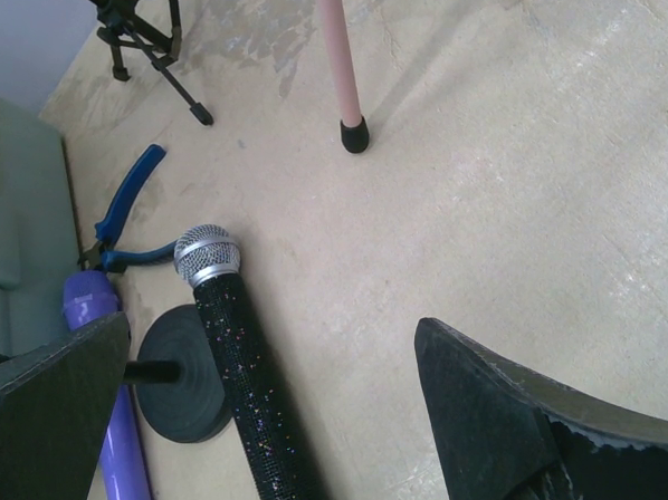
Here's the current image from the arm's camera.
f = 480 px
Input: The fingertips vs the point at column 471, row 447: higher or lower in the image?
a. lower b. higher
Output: b.
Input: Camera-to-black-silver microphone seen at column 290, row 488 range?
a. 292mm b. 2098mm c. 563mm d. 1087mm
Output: a.
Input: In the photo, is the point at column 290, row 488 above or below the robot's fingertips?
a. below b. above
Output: a.
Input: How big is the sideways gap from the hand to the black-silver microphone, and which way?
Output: right by 5mm
